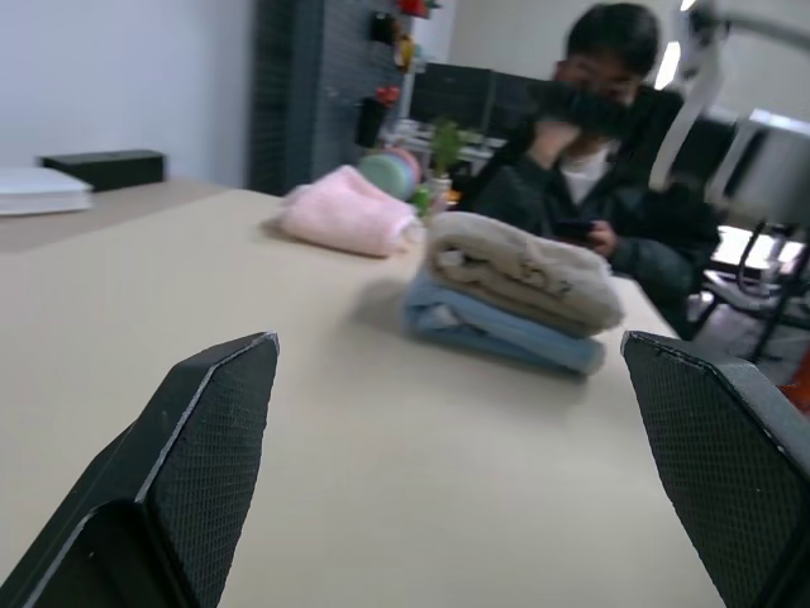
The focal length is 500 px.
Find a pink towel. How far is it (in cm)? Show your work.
Pixel: (342, 212)
Edges: (290, 194), (411, 224)
Apparent size = sqrt((411 - 290)^2 + (224 - 194)^2) = 125 px
Physical size: about 14.9 cm
Distance from the camera = focal length * physical size / apparent size = 500 * 14.9 / 125 = 59.6 cm
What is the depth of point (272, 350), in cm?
10.0
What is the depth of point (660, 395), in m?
0.087
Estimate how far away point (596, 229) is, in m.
0.917
